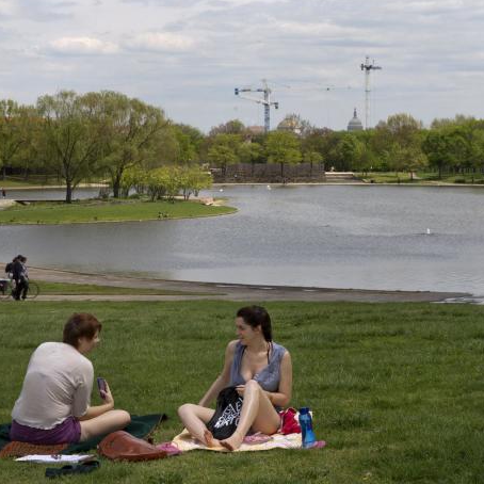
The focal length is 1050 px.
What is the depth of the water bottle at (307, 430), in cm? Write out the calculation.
Opposite edges: (305, 407), (309, 448)
True size ≈ 35.0 cm
Size in pixels = sqrt((309 - 305)^2 + (448 - 407)^2) = 41 px
Depth = focal length * true size / size in pixels = 1050 * 35.0 / 41 = 896.3 cm
